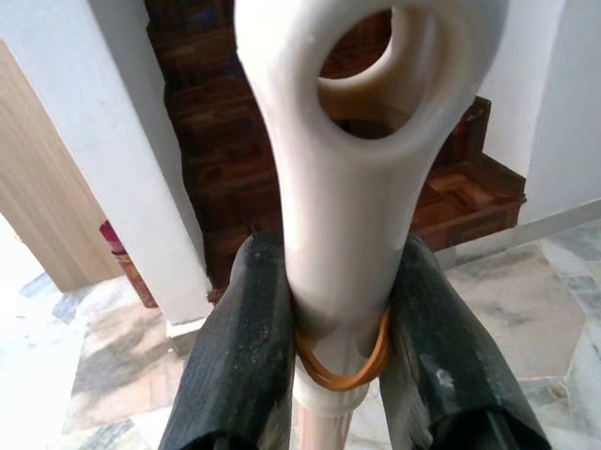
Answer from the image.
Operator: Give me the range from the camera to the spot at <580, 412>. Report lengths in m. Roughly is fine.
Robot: 0.79 metres
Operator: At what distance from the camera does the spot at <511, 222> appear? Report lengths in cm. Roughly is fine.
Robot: 112 centimetres
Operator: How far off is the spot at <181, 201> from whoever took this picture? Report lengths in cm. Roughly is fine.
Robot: 92 centimetres
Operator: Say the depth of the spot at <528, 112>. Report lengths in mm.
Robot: 969 millimetres
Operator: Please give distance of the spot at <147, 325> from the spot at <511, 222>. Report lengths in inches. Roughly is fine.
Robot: 45 inches
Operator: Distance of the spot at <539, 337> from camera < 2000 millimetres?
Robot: yep
